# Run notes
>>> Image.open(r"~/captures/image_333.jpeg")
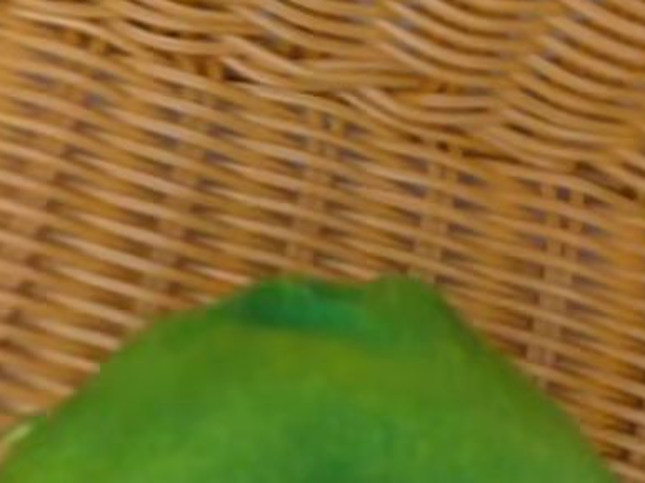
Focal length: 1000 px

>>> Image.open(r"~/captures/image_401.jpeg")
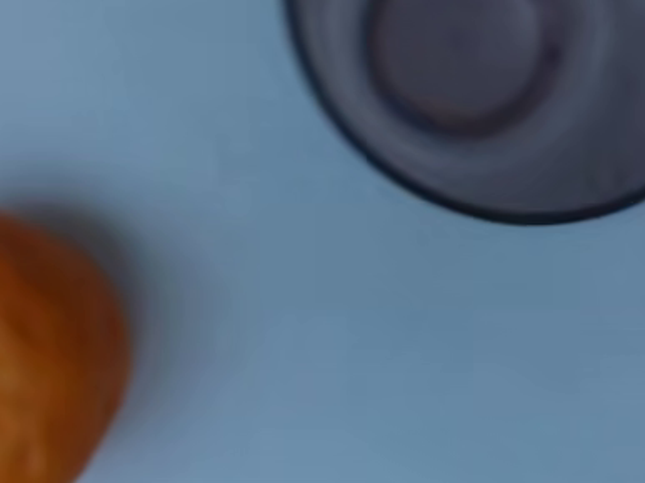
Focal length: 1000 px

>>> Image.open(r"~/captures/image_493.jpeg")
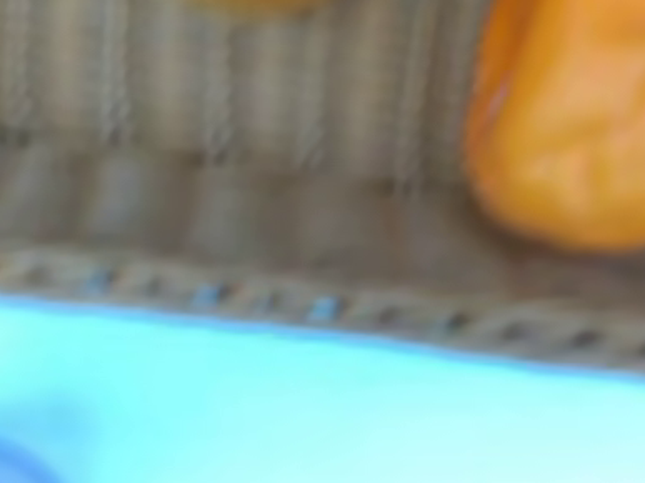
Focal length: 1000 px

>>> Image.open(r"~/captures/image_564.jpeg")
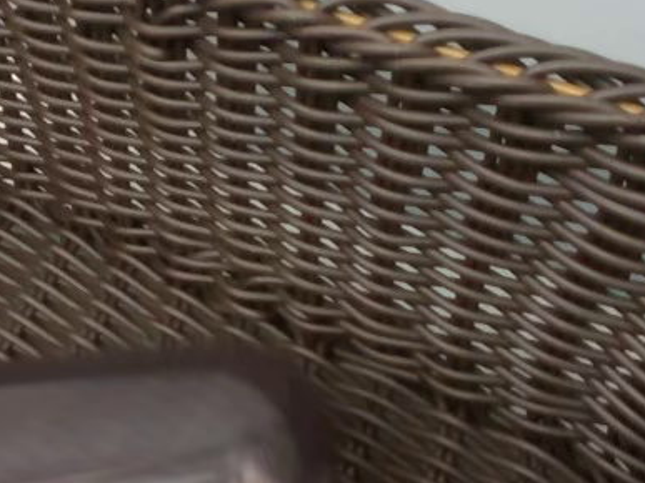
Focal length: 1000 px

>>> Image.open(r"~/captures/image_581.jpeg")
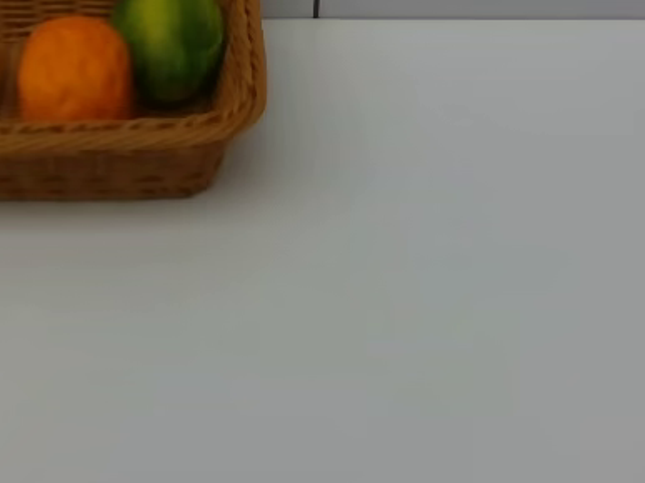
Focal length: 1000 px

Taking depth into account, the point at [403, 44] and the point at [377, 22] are 0.029 m apart.
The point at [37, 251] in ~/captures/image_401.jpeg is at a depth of 0.222 m.
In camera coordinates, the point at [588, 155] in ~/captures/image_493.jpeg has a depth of 0.196 m.
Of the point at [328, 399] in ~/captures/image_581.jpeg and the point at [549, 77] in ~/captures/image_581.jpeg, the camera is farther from the point at [549, 77] in ~/captures/image_581.jpeg.
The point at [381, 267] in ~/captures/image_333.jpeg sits 0.188 m from the camera.
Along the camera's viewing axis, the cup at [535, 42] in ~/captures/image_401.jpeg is 0.245 m out.
